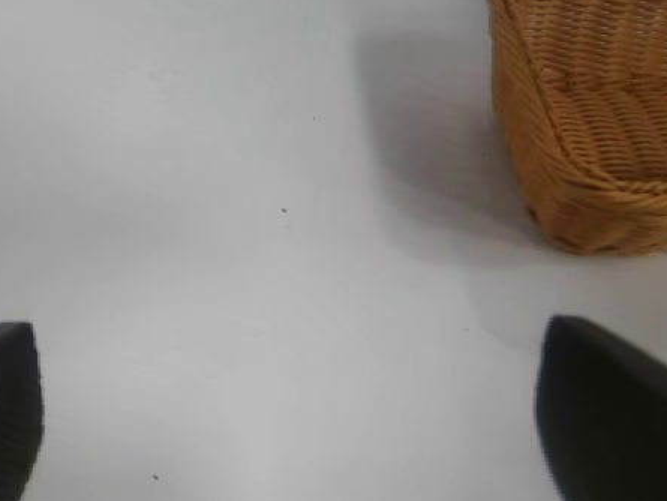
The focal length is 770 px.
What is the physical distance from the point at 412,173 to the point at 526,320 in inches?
4.56

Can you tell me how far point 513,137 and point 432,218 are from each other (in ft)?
0.21

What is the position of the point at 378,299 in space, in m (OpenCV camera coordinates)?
(0.024, 0.026, 0.422)

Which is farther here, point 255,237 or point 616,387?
point 255,237

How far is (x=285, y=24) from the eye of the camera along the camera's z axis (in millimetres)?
557

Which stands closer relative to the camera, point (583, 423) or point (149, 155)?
point (583, 423)

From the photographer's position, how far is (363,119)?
0.51m

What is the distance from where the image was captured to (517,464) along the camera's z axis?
1.236ft

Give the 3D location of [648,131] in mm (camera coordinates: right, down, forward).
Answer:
(202, -77, 507)

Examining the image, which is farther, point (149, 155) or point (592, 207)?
point (149, 155)

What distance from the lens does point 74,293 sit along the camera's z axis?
1.319 feet

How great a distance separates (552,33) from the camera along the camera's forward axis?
51.0 centimetres

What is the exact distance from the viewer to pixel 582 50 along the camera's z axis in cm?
52.0

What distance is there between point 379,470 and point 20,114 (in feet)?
1.00

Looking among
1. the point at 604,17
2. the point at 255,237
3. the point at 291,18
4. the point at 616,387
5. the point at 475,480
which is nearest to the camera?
the point at 616,387

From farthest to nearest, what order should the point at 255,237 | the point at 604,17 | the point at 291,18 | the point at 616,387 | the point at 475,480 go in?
1. the point at 291,18
2. the point at 604,17
3. the point at 255,237
4. the point at 475,480
5. the point at 616,387

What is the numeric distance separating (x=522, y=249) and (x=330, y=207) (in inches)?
4.47

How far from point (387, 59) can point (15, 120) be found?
25.3 cm

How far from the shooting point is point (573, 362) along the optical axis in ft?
0.37

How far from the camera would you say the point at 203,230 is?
437mm

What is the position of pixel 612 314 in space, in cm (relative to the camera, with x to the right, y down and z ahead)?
(15.1, 3.4, 43.3)

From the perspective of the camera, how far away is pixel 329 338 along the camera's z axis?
15.92 inches

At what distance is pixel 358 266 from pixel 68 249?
160 millimetres
